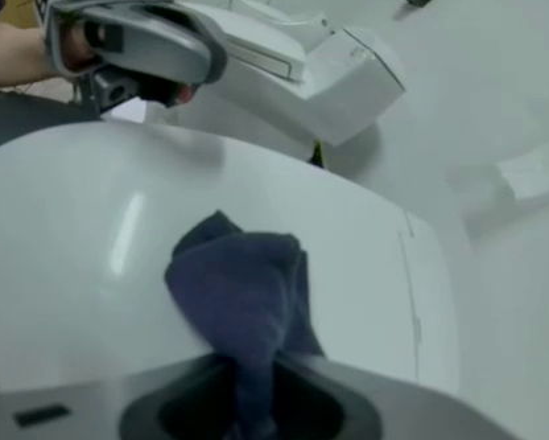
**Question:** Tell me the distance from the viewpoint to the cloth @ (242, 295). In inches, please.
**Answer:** 3.9 inches

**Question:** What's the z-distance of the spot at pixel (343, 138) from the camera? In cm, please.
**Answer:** 67.4 centimeters

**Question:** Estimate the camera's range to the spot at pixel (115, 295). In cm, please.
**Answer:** 8.3 centimeters

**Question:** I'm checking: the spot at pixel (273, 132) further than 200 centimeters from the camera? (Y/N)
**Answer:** N

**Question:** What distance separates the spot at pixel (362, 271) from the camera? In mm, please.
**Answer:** 189 millimeters

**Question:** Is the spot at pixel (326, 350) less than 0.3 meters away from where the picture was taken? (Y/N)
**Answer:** Y

